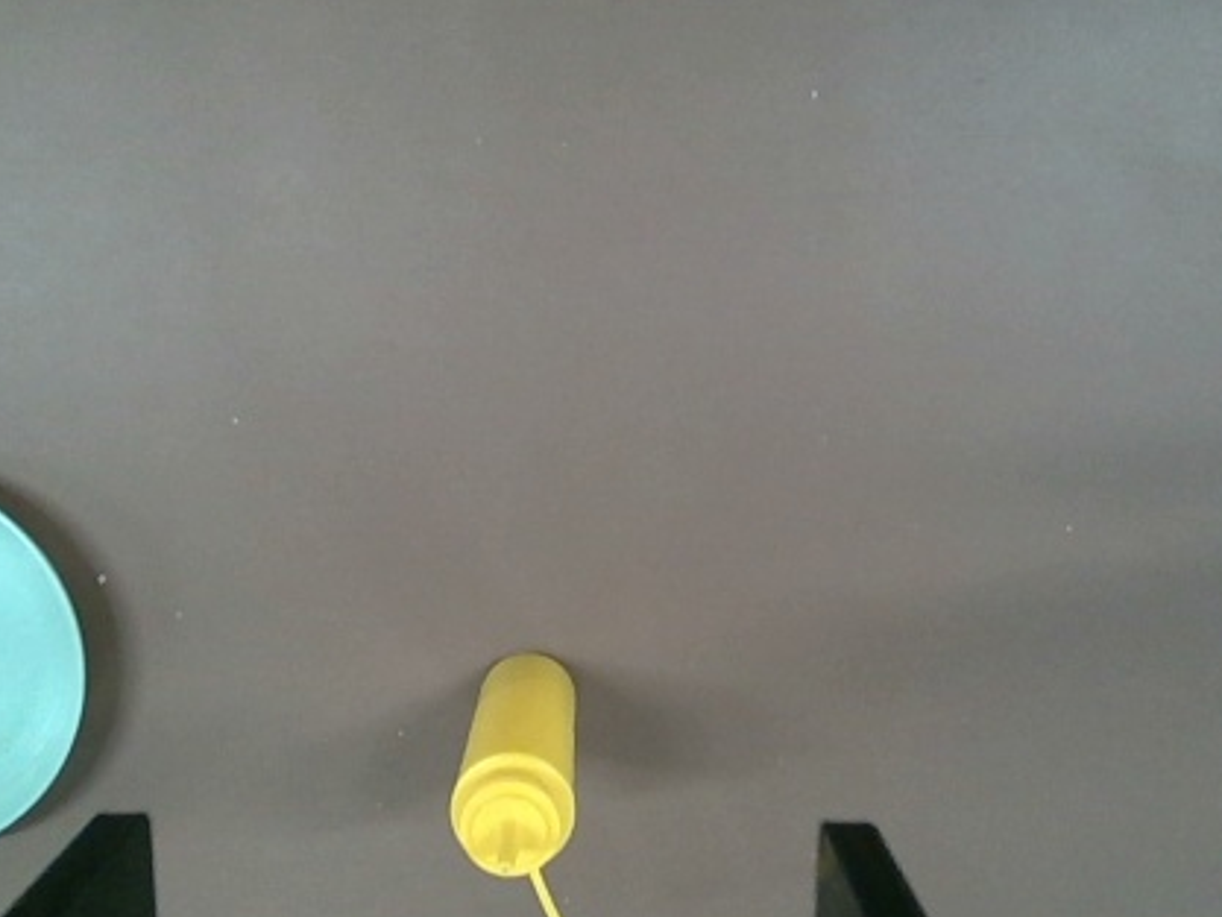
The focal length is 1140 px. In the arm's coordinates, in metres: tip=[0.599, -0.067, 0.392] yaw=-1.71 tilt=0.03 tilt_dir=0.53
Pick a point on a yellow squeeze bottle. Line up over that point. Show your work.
Yellow squeeze bottle: at (520, 757)
Where the gripper would land: (555, 482)
Error right in the picture ≈ -0.012 m
Error up in the picture ≈ -0.089 m
Picture right, in the arm's axes = (cos(yaw), sin(yaw)) = (cos(-1.71), sin(-1.71)) = (-0.139, -0.990)
Picture up, in the arm's axes = (-sin(yaw), cos(yaw)) = (0.990, -0.139)
Move = error right × picture right + error up × picture up = -0.012 × (-0.139, -0.990) + (-0.089) × (0.990, -0.139) = (-0.086, 0.024) m
New position = tip + move = (0.599, -0.067) + (-0.086, 0.024) = (0.513, -0.043) m
Distance to move = √((-0.086)² + 0.024²) = 0.089 m
Lined up before moving (within 0.02 m)? 0.089 ≥ 0.02, so no
